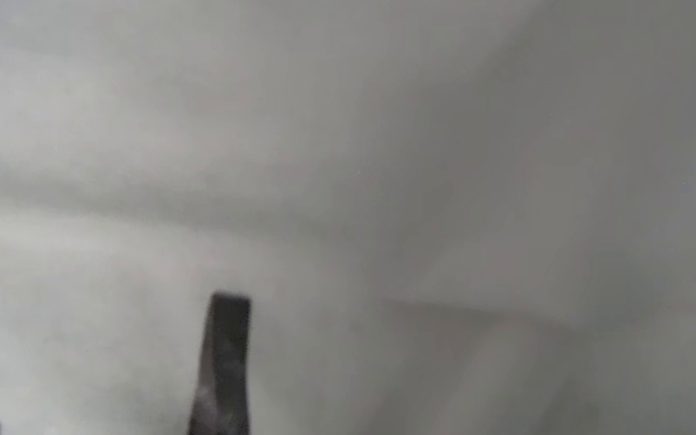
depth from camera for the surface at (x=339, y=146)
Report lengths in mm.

88 mm.

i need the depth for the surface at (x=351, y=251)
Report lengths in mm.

91 mm.

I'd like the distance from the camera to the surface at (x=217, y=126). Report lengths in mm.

89 mm.

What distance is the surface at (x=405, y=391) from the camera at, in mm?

93 mm.

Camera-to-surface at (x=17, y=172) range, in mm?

95 mm.

